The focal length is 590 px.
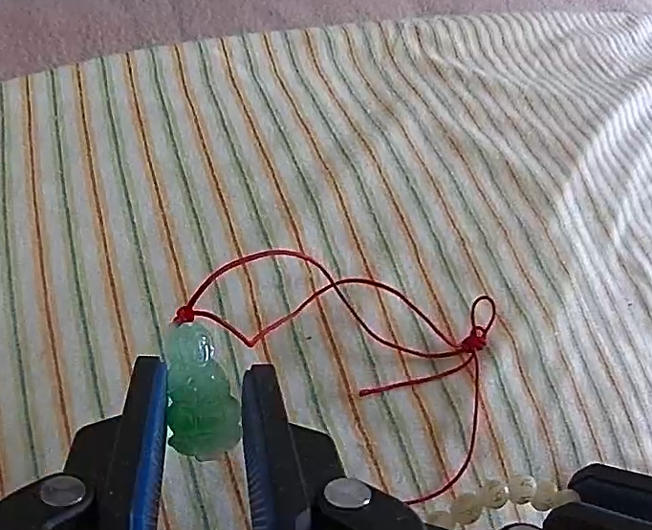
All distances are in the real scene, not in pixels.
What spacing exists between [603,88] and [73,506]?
11.88 inches

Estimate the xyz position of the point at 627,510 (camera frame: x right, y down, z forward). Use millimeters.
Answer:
(78, 60, 124)

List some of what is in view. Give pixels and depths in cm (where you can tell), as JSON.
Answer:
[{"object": "striped towel", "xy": [8, 220], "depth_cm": 15.5}, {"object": "green jade pendant", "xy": [201, 399], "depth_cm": 11.8}, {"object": "red cord", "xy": [474, 345]}]

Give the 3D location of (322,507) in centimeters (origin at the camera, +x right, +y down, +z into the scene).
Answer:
(0.1, 3.5, 8.0)

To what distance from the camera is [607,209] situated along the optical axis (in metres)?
0.229

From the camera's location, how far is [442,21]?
0.862 ft

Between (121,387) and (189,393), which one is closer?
(189,393)

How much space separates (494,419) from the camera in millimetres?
167

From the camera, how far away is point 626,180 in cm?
24.3

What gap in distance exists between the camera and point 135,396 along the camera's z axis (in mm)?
102

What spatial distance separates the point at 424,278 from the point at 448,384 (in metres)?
0.035

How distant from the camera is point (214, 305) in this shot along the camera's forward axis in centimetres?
16.1

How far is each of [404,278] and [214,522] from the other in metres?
0.092

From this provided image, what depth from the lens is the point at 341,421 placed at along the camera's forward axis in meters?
0.155

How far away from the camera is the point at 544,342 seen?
0.185 meters

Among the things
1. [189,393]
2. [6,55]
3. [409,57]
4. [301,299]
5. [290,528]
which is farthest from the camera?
[409,57]

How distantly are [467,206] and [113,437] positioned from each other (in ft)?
0.496

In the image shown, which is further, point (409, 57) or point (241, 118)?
point (409, 57)
